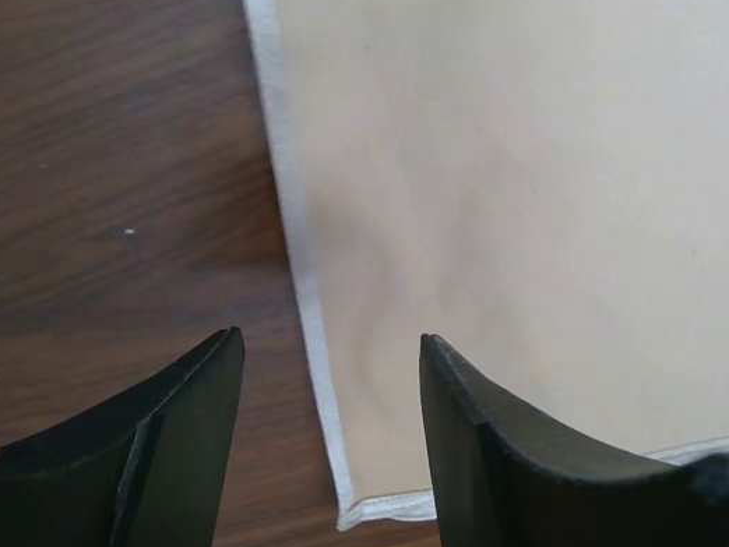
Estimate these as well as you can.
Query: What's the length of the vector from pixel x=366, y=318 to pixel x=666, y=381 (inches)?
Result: 5.3 inches.
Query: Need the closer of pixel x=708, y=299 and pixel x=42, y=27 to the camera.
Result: Pixel x=42, y=27.
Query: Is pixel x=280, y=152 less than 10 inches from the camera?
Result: Yes.
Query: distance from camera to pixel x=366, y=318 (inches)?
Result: 8.3 inches.
